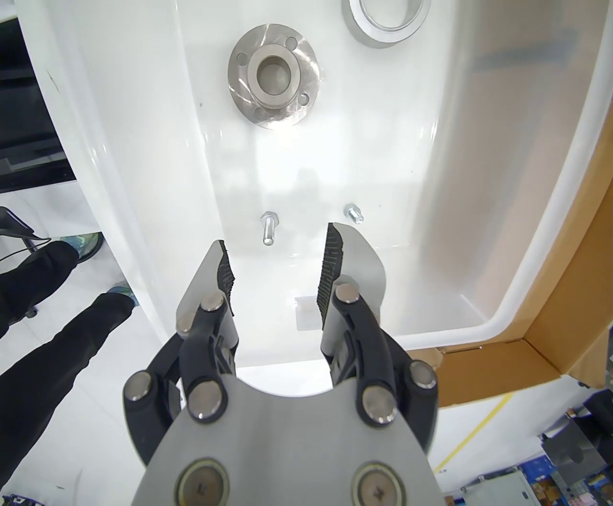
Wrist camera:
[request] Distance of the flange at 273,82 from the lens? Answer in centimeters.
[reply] Approx. 13.0 centimeters
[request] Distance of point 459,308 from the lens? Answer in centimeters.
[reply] Approx. 15.1 centimeters
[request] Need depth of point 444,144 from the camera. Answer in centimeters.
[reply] Approx. 16.6 centimeters
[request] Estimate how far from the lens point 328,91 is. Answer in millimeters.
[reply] Approx. 150 millimeters
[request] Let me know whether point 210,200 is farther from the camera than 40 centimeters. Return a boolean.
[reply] False
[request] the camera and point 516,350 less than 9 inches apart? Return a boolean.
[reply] False
